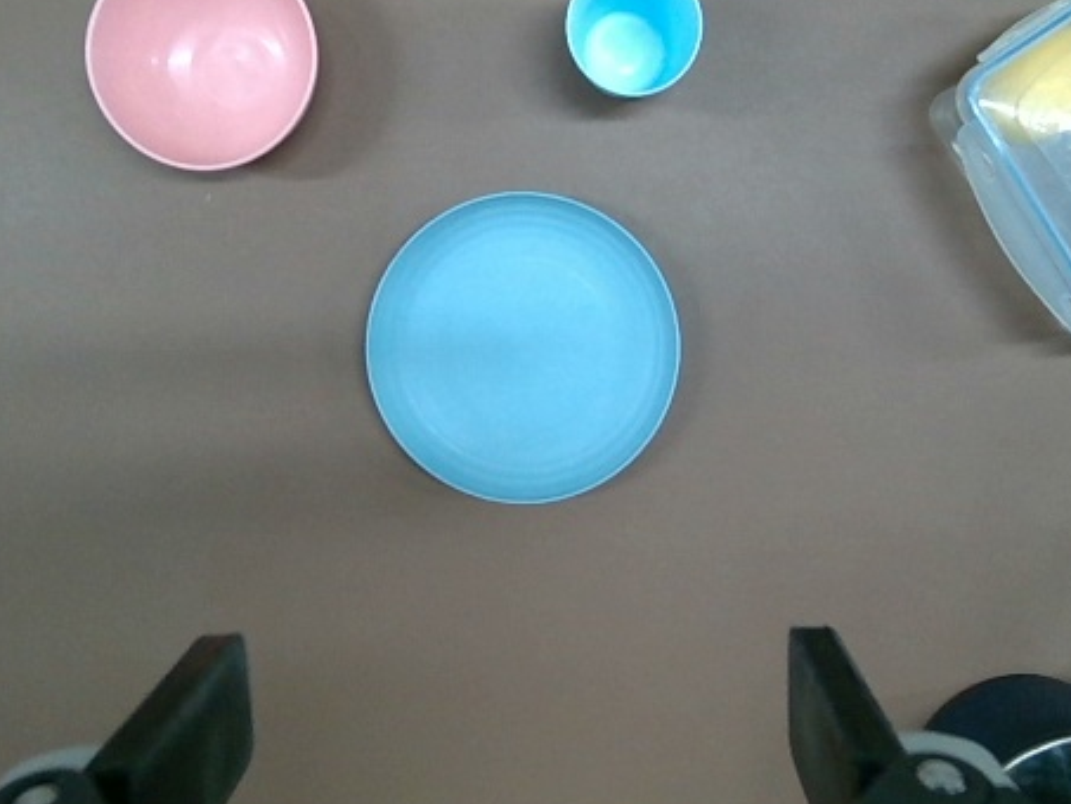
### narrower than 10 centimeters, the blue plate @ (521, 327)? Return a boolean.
False

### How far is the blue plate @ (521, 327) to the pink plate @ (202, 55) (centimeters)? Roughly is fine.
I'd say 27 centimeters.

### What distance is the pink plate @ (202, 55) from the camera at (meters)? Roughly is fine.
Roughly 0.58 meters from the viewpoint.

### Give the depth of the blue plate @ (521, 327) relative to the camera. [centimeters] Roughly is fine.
60 centimeters or so.

